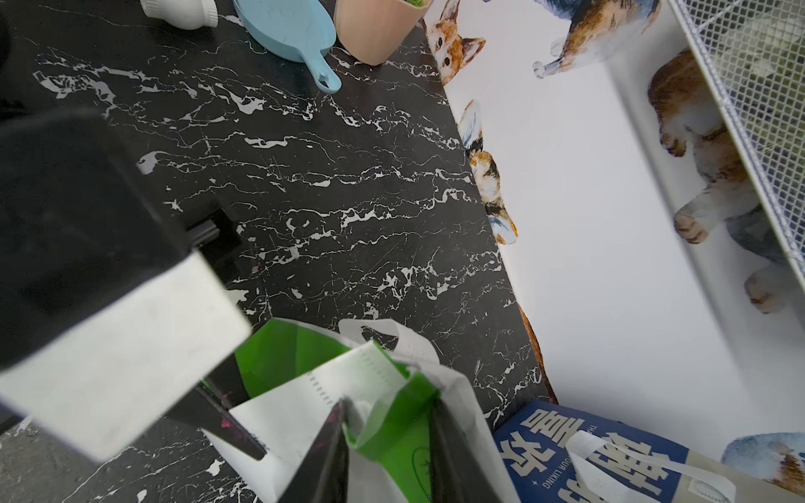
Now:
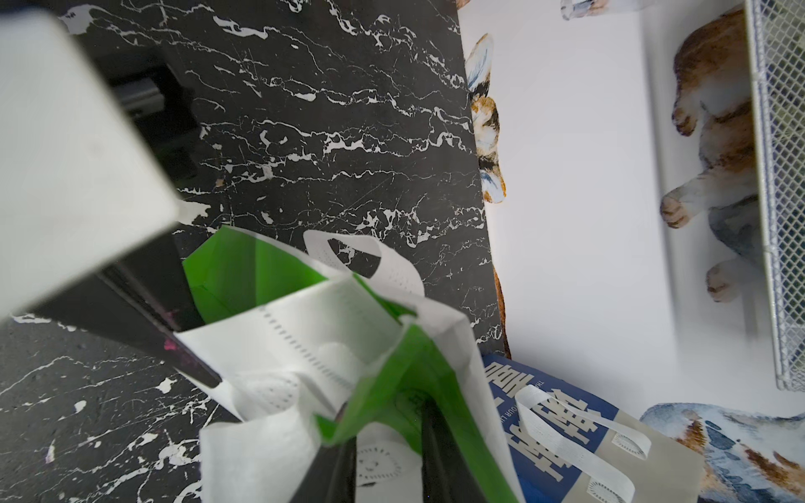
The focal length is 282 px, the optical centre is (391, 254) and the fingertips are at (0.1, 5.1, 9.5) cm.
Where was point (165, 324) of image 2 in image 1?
[221, 405]
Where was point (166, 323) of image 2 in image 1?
[222, 404]
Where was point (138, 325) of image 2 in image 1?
[202, 408]
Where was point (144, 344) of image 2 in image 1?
[206, 425]
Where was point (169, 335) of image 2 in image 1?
[225, 414]
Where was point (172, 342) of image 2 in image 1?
[227, 420]
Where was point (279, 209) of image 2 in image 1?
[307, 284]
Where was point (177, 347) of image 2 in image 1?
[231, 424]
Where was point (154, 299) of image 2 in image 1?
[215, 385]
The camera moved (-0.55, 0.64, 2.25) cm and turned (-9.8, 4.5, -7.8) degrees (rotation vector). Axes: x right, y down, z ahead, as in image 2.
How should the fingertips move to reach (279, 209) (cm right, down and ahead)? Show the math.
Match in image 1: (307, 284)
Lens distortion: small, but non-square pixels can throw off triangulation
Depth ≈ 30.3 cm
Right of the camera ≈ -12.0 cm
Down from the camera ≈ -4.5 cm
From the fingertips = (right, down, depth) − fingertips = (-12.0, -4.5, 30.3) − (0.1, 5.1, 9.5) = (-12.1, -9.6, 20.8) cm
Between the fingers? no
